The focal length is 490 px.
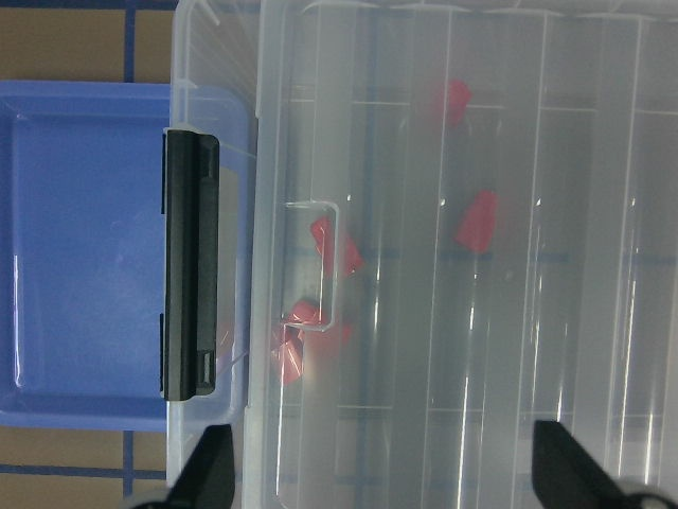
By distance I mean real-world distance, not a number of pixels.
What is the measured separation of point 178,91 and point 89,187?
229mm

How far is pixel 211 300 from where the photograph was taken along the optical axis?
0.33 meters

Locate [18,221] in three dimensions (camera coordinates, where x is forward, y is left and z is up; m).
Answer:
(0.490, 0.323, 0.035)

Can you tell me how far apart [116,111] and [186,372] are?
290mm

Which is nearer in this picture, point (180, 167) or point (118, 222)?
point (180, 167)

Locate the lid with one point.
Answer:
(479, 222)

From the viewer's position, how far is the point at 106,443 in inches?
19.80

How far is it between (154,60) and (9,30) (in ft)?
0.48

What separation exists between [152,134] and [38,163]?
4.63 inches

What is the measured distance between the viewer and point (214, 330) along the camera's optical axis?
1.092ft

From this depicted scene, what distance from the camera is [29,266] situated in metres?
0.49

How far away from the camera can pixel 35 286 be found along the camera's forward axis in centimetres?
49.4

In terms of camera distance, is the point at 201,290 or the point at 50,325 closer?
the point at 201,290

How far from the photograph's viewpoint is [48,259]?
493 mm

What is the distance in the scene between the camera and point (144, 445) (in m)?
0.50

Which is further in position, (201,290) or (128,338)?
(128,338)

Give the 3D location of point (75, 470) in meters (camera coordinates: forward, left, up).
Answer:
(0.506, 0.275, -0.221)

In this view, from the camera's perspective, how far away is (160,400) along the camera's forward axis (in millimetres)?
496
